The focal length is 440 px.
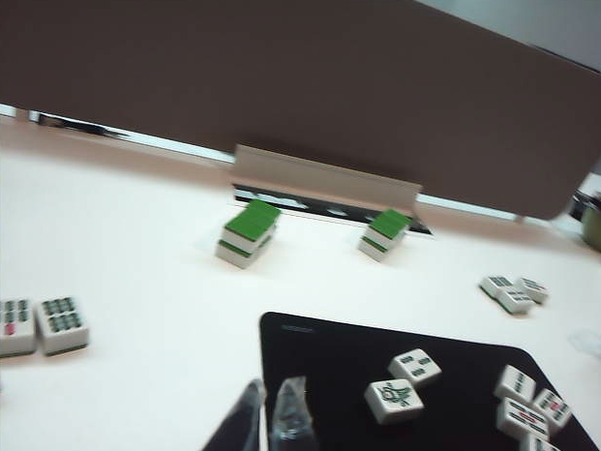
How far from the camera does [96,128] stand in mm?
724

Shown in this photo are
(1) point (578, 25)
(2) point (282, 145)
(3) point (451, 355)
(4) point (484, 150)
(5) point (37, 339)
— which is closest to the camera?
(5) point (37, 339)

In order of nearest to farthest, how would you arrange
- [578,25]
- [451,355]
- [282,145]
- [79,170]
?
[451,355]
[79,170]
[282,145]
[578,25]

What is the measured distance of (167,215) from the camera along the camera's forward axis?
1.924 ft

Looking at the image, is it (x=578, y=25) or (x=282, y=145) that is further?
(x=578, y=25)

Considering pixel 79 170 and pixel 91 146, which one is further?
pixel 91 146

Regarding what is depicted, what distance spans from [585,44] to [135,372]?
194.2 cm

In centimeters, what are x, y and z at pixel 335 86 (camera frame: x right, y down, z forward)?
(5.8, -23.2, 73.5)

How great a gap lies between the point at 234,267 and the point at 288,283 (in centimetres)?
6.9

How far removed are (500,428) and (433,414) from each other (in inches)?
2.76

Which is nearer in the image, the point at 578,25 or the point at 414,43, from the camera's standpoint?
the point at 414,43

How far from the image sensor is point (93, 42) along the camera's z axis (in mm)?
632

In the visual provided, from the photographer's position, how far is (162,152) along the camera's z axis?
742 mm

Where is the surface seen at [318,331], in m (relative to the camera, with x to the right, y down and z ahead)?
(0.020, 0.116, 0.478)

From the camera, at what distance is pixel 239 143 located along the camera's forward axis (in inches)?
30.19

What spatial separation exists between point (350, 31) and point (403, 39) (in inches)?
3.52

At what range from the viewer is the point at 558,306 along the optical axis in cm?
71.7

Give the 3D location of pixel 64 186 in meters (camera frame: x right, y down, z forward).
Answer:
(-0.299, -0.050, 0.568)

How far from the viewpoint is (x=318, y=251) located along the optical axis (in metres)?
0.630

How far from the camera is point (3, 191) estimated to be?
52.1 centimetres

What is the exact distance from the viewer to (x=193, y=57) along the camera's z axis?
26.28 inches

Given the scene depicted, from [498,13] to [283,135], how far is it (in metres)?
1.208

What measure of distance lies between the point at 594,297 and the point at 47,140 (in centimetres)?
95.3
